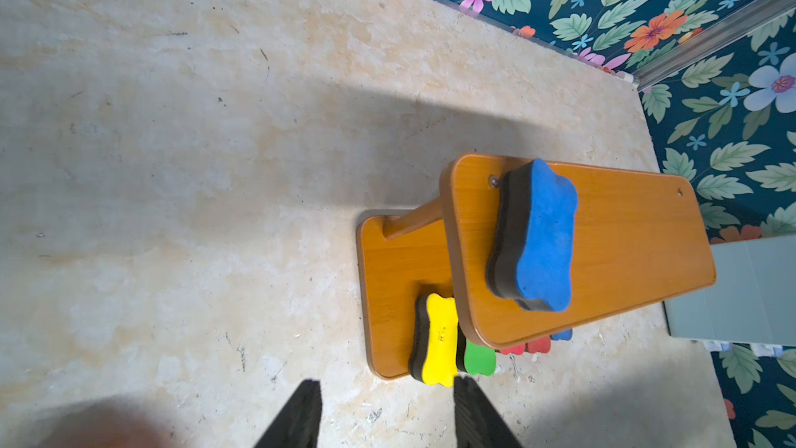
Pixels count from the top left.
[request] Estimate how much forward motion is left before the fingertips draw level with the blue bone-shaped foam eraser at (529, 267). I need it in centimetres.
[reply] 5.3
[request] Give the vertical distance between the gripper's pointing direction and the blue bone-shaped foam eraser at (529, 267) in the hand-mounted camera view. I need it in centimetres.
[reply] 0.8 up
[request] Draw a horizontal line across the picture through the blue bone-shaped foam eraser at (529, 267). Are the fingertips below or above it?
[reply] below
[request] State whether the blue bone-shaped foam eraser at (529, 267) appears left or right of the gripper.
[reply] right
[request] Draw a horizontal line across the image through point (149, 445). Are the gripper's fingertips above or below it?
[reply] above
